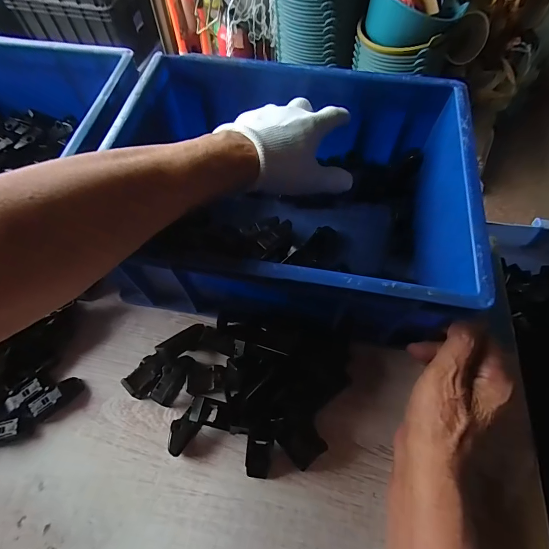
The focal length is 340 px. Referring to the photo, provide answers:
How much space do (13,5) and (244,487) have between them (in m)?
2.43

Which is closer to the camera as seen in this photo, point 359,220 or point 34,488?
point 34,488

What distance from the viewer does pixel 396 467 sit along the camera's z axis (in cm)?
26.3

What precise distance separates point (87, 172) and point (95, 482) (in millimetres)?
265

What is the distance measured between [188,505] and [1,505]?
6.25 inches

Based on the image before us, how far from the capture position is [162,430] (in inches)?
12.48

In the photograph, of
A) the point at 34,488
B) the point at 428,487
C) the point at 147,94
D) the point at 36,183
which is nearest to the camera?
the point at 36,183

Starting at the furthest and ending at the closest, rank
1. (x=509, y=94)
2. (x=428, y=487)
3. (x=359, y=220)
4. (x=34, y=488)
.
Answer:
1. (x=509, y=94)
2. (x=359, y=220)
3. (x=34, y=488)
4. (x=428, y=487)

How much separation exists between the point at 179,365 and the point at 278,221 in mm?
194

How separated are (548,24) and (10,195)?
1.98 meters

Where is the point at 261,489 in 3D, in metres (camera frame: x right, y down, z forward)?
(-0.011, 0.186, 0.293)

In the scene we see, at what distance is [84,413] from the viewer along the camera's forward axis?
32.4cm

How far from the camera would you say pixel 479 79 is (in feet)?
4.38

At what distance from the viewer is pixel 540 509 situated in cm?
28.5

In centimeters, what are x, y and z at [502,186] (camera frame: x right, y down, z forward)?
(98.1, -38.1, 145.6)

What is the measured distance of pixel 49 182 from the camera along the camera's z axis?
7.11 inches

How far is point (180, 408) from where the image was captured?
12.84 inches

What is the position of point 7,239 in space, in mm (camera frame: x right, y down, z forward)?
(-130, -17, 165)

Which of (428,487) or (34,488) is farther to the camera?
(34,488)

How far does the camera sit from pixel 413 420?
25.4 cm

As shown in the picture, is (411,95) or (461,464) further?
(411,95)

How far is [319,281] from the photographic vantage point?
249 millimetres

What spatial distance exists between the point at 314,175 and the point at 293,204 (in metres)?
0.10
